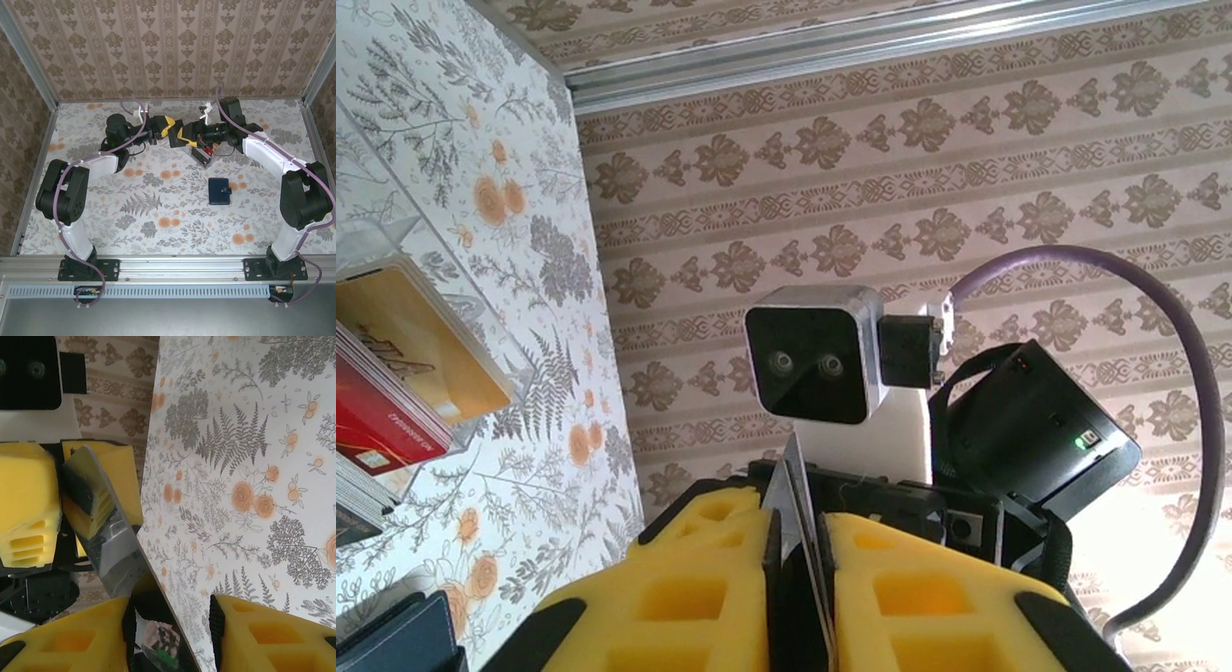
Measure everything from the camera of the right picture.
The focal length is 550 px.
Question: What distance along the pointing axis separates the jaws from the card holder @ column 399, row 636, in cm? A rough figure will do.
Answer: It's 11 cm.

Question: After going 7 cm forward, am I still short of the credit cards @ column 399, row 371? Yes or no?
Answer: yes

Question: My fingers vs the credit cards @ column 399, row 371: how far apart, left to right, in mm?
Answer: 168 mm left.

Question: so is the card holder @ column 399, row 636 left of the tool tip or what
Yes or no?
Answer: yes

